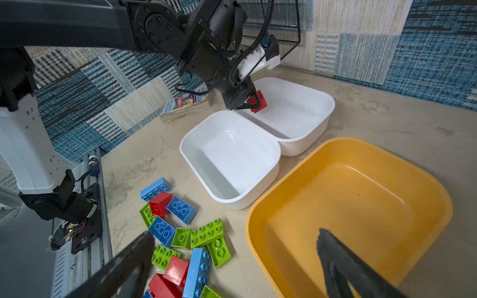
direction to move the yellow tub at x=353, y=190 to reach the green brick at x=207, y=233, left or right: left
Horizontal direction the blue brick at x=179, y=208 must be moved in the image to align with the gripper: right.
